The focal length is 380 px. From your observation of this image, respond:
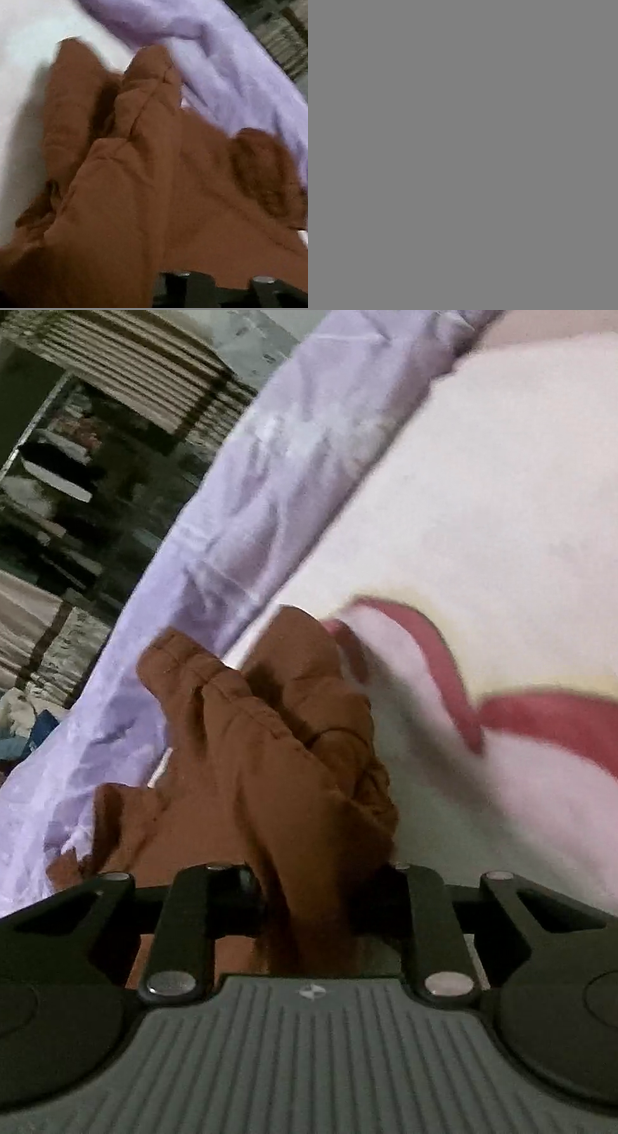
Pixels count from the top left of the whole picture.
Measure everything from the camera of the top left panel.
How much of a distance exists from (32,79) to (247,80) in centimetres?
41.1

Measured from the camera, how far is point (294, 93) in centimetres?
83.9

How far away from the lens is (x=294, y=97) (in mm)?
824

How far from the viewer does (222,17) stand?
0.751 meters

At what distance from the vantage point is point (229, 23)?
766mm

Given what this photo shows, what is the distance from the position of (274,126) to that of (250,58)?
0.186m

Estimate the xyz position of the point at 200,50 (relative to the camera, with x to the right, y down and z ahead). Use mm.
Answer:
(70, -150, 539)

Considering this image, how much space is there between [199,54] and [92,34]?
0.188 metres

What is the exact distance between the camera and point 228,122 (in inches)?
21.72

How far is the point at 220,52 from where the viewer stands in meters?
0.560

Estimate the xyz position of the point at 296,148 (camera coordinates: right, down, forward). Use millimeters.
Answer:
(252, -11, 636)

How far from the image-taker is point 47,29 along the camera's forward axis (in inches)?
12.84

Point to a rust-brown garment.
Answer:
[126,177]

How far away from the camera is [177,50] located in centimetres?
50.3
